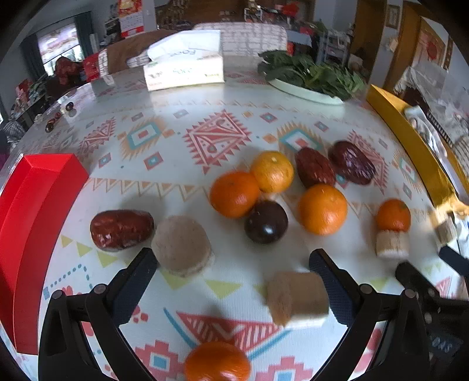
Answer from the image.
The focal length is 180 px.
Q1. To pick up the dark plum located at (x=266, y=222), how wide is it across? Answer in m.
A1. My estimate is 0.025 m.

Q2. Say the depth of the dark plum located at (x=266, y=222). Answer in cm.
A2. About 10.4 cm.

